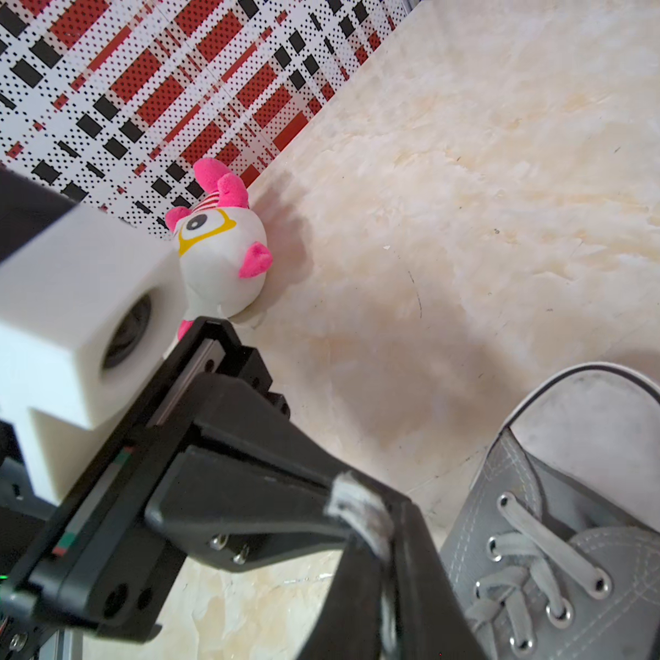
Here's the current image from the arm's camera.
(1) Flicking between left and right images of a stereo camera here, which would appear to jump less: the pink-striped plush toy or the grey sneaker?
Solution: the pink-striped plush toy
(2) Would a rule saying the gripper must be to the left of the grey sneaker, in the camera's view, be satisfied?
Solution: yes
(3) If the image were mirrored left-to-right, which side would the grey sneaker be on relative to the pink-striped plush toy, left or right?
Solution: left
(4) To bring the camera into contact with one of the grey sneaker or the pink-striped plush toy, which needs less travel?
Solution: the grey sneaker
